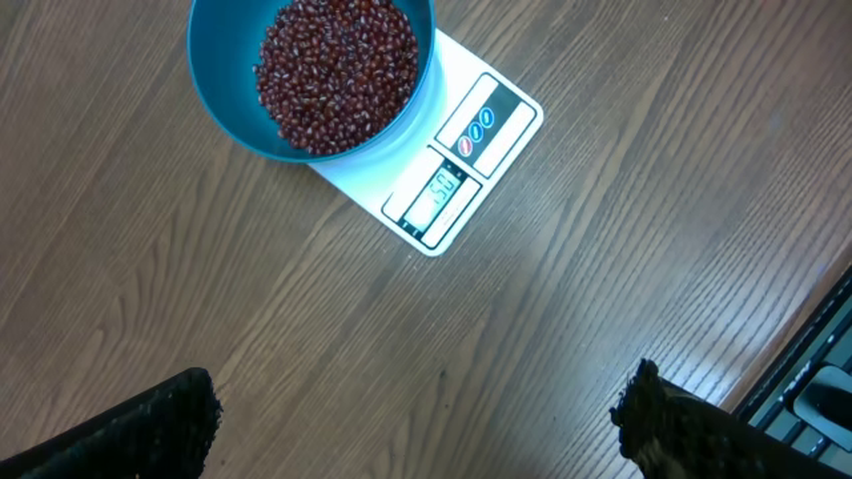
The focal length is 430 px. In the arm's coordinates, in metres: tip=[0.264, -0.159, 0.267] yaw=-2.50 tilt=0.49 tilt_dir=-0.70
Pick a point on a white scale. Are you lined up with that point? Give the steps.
White scale: pixel (421, 178)
Going straight down, the gripper lands at: (467, 288)
Error right in the picture ~ -0.037 m
Error up in the picture ~ 0.090 m
Picture right, in the arm's axes = (cos(yaw), sin(yaw)) = (cos(-2.50), sin(-2.50)) = (-0.801, -0.598)
Picture up, in the arm's axes = (-sin(yaw), cos(yaw)) = (0.598, -0.801)
Move = error right * picture right + error up * picture up = -0.037 * (-0.801, -0.598) + 0.090 * (0.598, -0.801) = (0.083, -0.050) m
New position = tip + move = (0.264, -0.159) + (0.083, -0.050) = (0.347, -0.209) m
Length of the move = sqrt(0.083**2 + (-0.050)**2) = 0.097 m
Lined up (within 0.02 m)? 0.097 >= 0.02, so no
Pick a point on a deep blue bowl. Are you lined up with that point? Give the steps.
Deep blue bowl: pixel (229, 21)
Going straight down, the gripper lands at: (467, 288)
Error right in the picture ~ -0.171 m
Error up in the picture ~ 0.197 m
Picture right, in the arm's axes = (cos(yaw), sin(yaw)) = (cos(-2.50), sin(-2.50)) = (-0.801, -0.598)
Picture up, in the arm's axes = (-sin(yaw), cos(yaw)) = (0.598, -0.801)
Move = error right * picture right + error up * picture up = -0.171 * (-0.801, -0.598) + 0.197 * (0.598, -0.801) = (0.255, -0.056) m
New position = tip + move = (0.264, -0.159) + (0.255, -0.056) = (0.519, -0.215) m
Length of the move = sqrt(0.255**2 + (-0.056)**2) = 0.261 m
Lined up (within 0.02 m)? 0.261 >= 0.02, so no
